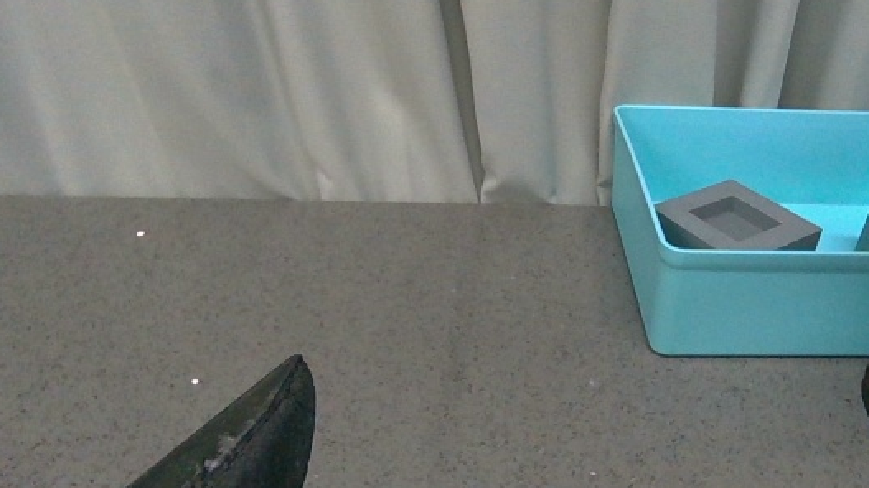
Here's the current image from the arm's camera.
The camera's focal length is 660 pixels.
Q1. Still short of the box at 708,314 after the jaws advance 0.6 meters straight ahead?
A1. no

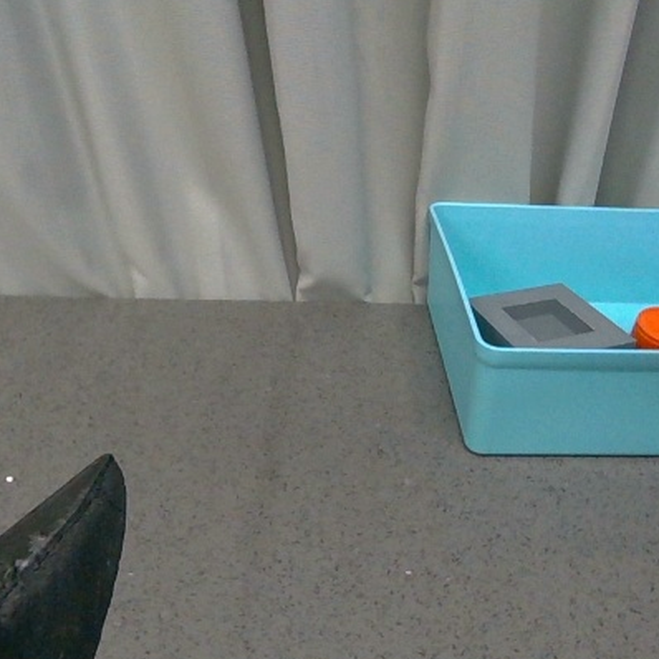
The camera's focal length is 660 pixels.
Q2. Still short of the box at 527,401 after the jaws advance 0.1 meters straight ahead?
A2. yes

